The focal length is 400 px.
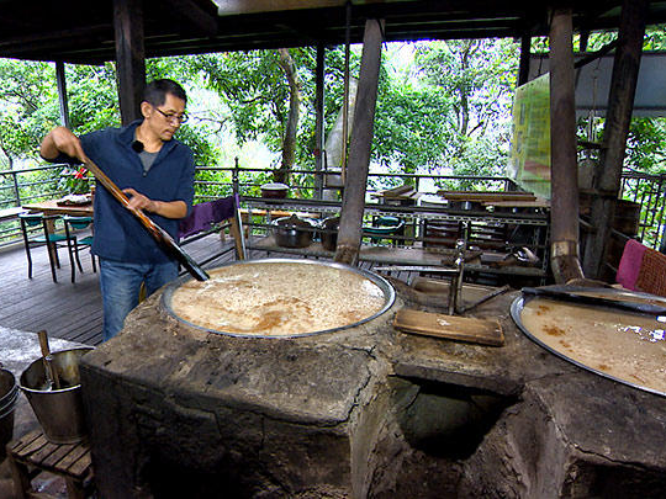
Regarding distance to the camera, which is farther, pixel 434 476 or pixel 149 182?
pixel 149 182

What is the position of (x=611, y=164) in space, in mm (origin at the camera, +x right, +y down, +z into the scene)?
(2555, -789, 3989)

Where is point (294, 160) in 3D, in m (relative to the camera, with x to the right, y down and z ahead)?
(-1.18, -2.61, 11.82)

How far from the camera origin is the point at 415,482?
1915 mm

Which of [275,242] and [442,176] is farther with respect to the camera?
[442,176]

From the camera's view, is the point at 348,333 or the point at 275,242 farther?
the point at 275,242

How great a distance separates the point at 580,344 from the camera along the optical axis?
5.96 ft

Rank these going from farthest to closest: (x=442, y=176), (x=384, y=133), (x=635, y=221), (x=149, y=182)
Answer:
(x=384, y=133) > (x=442, y=176) > (x=635, y=221) > (x=149, y=182)

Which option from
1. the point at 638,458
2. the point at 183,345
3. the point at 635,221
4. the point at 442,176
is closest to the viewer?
the point at 638,458

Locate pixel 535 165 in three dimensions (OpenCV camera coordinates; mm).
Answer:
(1944, -812, 4103)

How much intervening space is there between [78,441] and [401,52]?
16.1 meters

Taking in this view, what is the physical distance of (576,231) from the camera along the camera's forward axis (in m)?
3.04

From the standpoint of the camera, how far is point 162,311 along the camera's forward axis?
6.41 ft

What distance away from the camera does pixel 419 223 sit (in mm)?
6169

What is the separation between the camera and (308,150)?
1198 cm

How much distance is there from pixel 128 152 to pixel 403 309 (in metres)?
1.88

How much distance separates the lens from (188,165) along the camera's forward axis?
2612 mm

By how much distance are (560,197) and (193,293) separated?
8.89 feet

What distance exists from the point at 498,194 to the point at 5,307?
6.12m

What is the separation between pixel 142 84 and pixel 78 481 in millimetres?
3344

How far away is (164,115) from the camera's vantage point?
7.70ft

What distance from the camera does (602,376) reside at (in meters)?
1.55

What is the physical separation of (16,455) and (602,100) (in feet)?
23.2
